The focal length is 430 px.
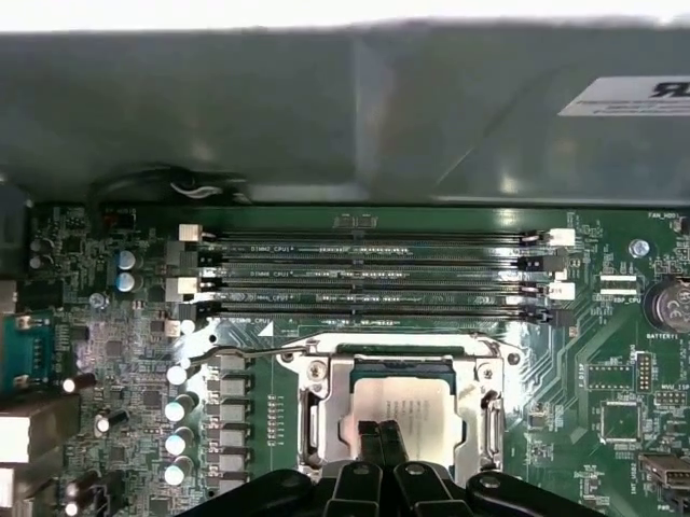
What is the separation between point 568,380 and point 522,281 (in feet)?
0.153

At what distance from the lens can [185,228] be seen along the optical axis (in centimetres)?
16.2

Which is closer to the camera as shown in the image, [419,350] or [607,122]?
[607,122]

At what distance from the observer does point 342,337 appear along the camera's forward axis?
178mm

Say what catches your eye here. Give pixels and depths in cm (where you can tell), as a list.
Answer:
- thin wire lever (232,349)
- cpu cover (318,418): 17.3 cm

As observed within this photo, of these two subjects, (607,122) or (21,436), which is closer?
(607,122)

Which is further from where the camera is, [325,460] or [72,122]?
[325,460]

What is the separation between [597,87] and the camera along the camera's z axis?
69mm

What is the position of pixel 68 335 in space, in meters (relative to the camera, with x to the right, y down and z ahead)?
(-0.119, 0.031, 0.182)

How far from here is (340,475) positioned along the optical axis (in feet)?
0.359

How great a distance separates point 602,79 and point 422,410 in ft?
0.447

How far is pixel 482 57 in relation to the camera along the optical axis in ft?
0.204

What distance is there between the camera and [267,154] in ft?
0.405

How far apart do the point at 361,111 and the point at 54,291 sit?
0.162 meters

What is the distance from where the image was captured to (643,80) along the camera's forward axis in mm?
66

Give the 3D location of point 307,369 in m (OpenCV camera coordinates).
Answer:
(-0.015, 0.043, 0.172)

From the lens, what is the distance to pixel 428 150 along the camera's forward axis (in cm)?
10.9

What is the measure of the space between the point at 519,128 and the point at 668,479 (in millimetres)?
161
